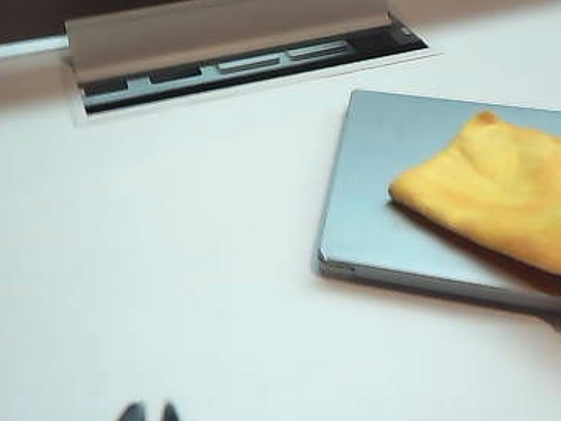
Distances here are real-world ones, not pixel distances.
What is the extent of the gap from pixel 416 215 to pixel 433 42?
306 mm

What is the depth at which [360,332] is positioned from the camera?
0.490 meters

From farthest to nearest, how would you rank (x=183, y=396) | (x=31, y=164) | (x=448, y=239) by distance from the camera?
(x=31, y=164), (x=448, y=239), (x=183, y=396)

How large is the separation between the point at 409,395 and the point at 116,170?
0.307 m

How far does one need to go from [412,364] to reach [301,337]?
0.237ft

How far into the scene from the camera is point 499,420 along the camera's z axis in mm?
448

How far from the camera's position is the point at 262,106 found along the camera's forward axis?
68.5cm

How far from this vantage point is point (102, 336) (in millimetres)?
480

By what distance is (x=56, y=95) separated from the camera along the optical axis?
2.280 feet

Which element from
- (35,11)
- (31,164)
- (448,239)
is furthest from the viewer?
(35,11)

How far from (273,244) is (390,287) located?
9.3 cm

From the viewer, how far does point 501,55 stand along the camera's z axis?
0.759 metres

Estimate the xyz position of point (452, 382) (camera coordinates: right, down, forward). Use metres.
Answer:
(0.106, 0.106, 0.465)

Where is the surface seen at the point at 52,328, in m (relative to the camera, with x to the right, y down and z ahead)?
(-0.157, 0.081, 0.484)

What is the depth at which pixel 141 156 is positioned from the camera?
626mm

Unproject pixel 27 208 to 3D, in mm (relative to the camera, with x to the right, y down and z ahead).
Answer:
(-209, -1, 573)

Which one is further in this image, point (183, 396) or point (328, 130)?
point (328, 130)

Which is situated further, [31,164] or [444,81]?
[444,81]

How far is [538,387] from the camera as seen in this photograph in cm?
46.5

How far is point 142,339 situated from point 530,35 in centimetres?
55.6

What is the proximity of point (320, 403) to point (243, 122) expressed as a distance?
301 millimetres

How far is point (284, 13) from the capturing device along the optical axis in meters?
0.782

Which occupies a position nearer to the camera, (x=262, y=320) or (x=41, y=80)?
(x=262, y=320)
